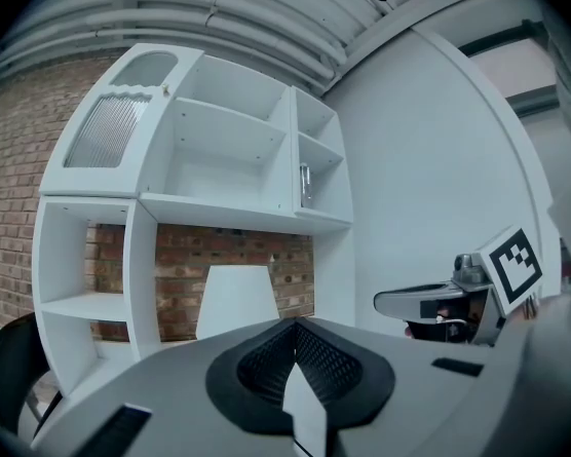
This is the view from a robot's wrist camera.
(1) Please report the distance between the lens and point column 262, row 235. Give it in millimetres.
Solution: 728 millimetres
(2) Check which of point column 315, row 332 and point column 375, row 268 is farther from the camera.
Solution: point column 375, row 268
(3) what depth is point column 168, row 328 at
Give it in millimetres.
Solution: 447 millimetres
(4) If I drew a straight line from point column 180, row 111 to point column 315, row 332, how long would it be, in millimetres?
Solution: 623 millimetres
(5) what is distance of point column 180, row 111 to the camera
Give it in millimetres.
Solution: 371 millimetres
